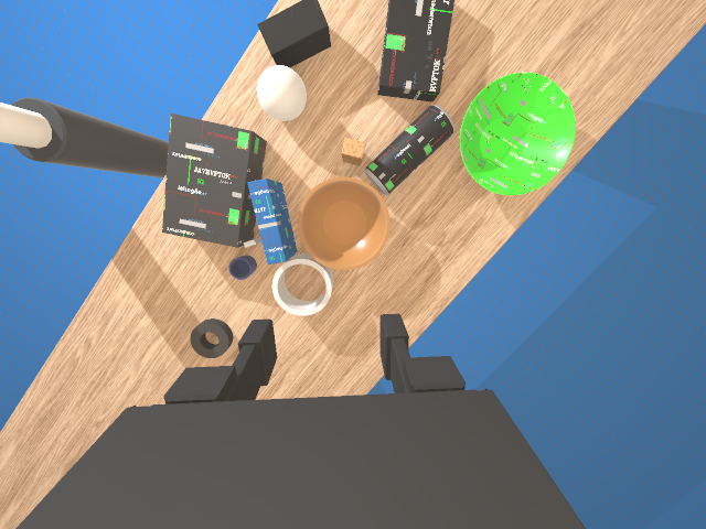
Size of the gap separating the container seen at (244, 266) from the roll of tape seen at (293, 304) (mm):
40 millimeters
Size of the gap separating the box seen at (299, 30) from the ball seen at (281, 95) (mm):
7 millimeters
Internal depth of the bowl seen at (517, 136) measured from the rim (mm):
41 millimeters
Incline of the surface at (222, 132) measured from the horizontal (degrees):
0°
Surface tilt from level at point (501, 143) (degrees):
0°
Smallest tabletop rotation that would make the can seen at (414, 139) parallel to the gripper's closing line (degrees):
41°
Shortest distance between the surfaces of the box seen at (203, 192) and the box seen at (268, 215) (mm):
8 millimeters
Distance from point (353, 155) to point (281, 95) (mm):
122 millimeters
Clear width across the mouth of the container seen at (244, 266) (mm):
31 millimeters
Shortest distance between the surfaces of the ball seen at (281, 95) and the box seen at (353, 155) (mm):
77 millimeters
